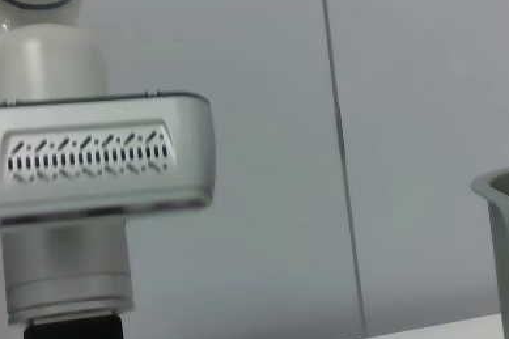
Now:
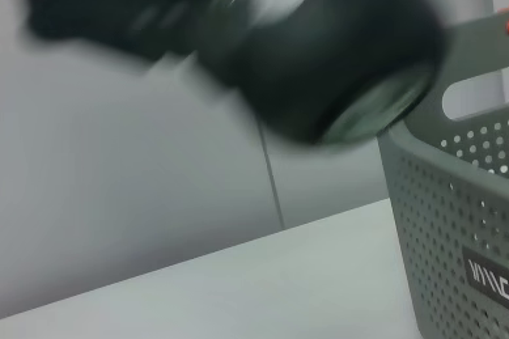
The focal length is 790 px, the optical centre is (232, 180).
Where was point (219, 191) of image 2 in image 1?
[301, 287]
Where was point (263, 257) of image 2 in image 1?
out of view
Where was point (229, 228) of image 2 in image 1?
[307, 326]
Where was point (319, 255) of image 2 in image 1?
out of view
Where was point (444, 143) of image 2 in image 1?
out of view
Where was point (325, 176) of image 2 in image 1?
[416, 283]
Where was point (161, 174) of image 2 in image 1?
[243, 262]
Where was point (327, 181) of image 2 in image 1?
[418, 289]
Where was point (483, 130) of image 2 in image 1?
out of view
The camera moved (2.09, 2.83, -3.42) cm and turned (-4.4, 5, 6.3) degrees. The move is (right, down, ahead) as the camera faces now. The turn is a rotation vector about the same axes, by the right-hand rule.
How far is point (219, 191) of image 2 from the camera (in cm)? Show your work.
Match in image 1: (301, 287)
Lens distortion: small
Without the rotation = (301, 287) rotated by (4.4, -5, -6.3) degrees = (240, 221)
Parallax in y = 221 - 191 = 30 px
Pixels from centre = 221 - 180 = 41 px
Depth = (focal length * move down - pixels from centre * move ahead) / parallax = (790 * 2.83 - 41 * (-3.42)) / 30 = (2235.7 - (-140.22)) / 30 = 2375.92 / 30 = 79.2 cm
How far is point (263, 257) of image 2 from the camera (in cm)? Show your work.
Match in image 1: out of view, so can't triangulate
Depth ~ 72.4 cm
